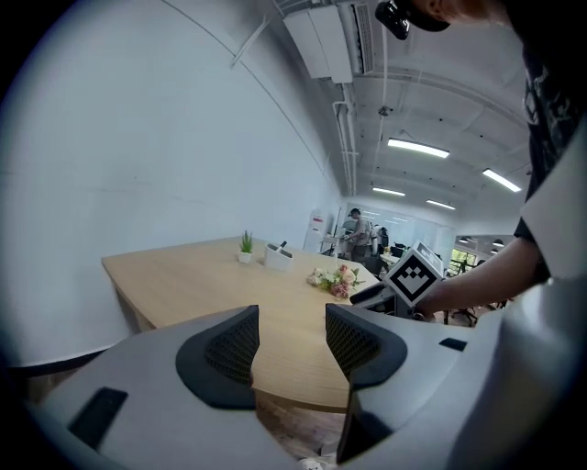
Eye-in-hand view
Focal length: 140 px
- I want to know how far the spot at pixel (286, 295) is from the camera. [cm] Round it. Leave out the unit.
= 39
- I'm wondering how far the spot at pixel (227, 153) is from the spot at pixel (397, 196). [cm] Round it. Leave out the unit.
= 563
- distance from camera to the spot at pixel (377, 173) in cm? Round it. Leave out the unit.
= 446
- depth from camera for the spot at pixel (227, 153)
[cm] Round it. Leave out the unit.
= 87
